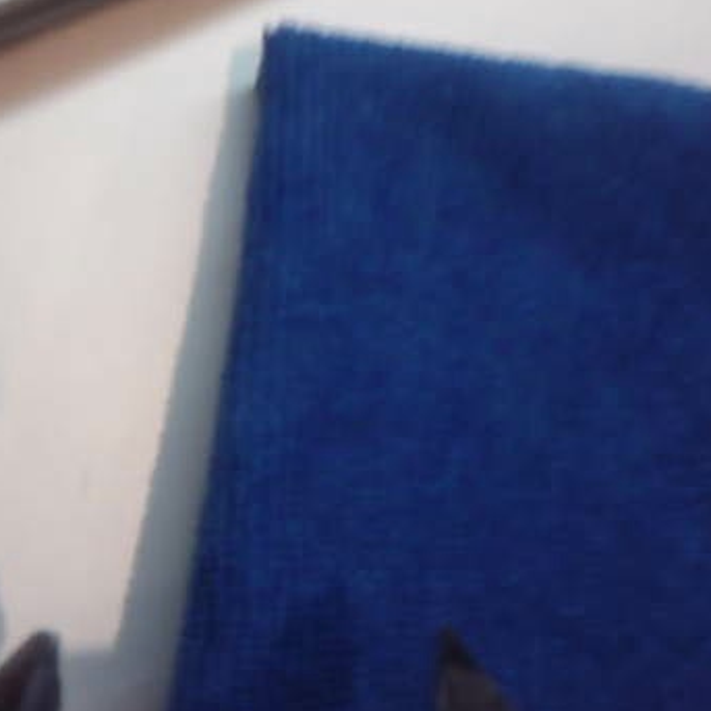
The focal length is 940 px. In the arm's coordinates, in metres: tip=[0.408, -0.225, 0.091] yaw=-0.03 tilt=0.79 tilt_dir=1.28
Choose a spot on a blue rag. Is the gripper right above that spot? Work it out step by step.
Blue rag: pixel (602, 390)
Spot straight below the gripper: (207, 637)
Gap right in the image: about 0.065 m
Gap up in the image: about 0.037 m
Image right, in the arm's axes = (cos(yaw), sin(yaw)) = (cos(-0.03), sin(-0.03)) = (1.000, -0.030)
Image up, in the arm's axes = (-sin(yaw), cos(yaw)) = (0.030, 1.000)
Move = gap right * image right + gap up * image up = 0.065 * (1.000, -0.030) + 0.037 * (0.030, 1.000) = (0.066, 0.035) m
Target = tip + move = (0.408, -0.225) + (0.066, 0.035) = (0.474, -0.190) m
Length of the move = sqrt(0.066^2 + 0.035^2) = 0.075 m
Lined up (within 0.02 m)? 0.075 >= 0.02, so no
